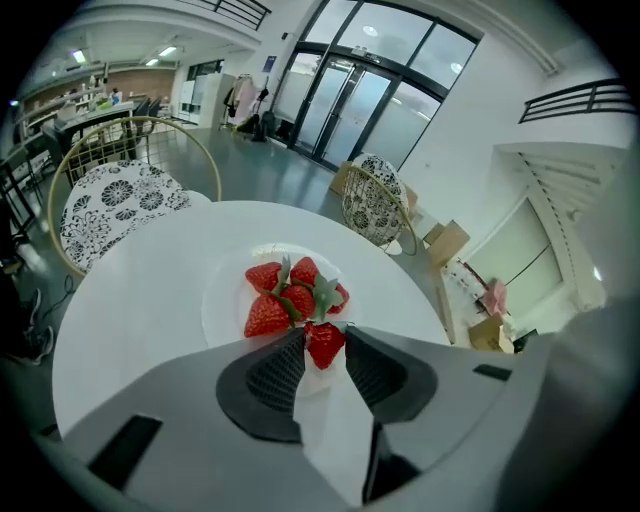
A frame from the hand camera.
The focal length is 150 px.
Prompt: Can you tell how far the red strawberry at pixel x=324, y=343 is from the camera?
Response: 10.4 centimetres

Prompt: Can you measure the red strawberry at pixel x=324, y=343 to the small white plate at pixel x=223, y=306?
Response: 8.6 centimetres

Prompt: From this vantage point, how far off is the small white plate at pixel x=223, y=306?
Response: 10.7 centimetres

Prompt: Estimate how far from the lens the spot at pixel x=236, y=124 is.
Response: 260.1 centimetres

